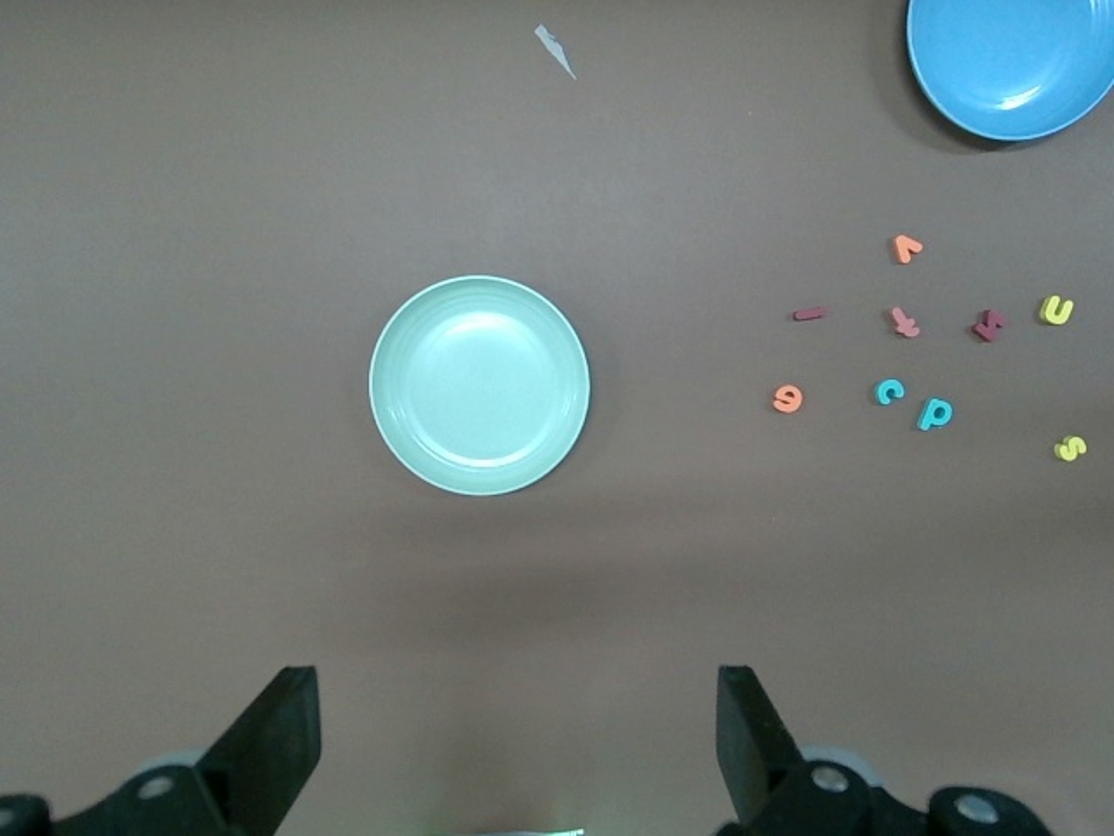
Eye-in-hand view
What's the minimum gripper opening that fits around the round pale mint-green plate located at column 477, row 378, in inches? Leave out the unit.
7.7

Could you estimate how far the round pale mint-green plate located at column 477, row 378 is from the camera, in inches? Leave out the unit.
24.5

